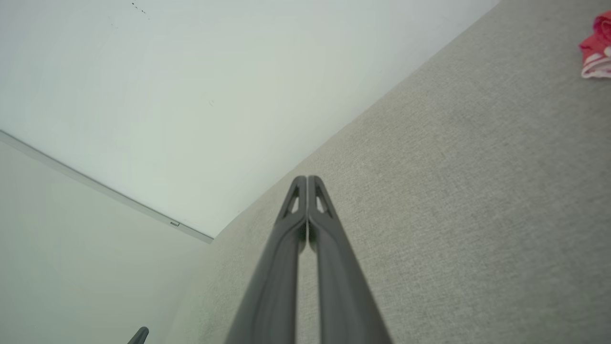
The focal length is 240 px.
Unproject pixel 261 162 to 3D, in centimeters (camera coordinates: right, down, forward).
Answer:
(-14.4, -1.9, 79.0)

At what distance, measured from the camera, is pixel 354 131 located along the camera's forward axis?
418 millimetres

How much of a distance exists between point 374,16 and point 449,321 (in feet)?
1.863

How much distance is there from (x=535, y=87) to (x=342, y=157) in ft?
0.808

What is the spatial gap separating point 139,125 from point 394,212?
0.836m

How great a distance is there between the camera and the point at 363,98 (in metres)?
0.621

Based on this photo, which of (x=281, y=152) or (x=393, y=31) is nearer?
(x=393, y=31)

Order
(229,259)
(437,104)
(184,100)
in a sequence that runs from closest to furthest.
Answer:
(437,104)
(229,259)
(184,100)

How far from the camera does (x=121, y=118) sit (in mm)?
740

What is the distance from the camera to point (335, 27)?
1.736 ft

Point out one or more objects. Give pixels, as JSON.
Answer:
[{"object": "garment", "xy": [597, 47]}]

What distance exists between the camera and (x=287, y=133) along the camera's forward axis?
70.9 cm

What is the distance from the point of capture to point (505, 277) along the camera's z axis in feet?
0.476

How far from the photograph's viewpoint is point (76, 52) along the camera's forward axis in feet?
2.041

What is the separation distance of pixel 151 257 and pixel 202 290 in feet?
1.882

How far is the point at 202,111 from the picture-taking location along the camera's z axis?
695mm

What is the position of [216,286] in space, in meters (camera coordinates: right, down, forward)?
(-0.186, 0.252, 0.490)

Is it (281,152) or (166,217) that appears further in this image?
(166,217)
